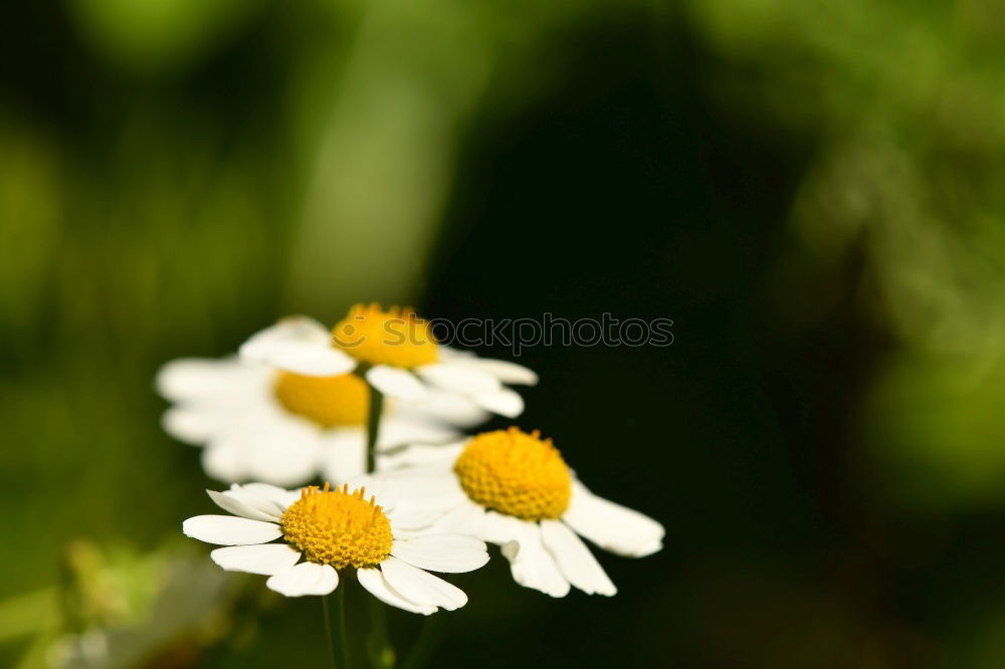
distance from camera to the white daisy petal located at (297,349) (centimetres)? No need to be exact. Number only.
10
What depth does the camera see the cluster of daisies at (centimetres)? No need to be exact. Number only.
10
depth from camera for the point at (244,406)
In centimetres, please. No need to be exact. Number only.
13
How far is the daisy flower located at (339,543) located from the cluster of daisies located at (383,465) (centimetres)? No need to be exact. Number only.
2
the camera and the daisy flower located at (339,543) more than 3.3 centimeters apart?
yes
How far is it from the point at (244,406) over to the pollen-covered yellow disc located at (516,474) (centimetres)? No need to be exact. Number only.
5
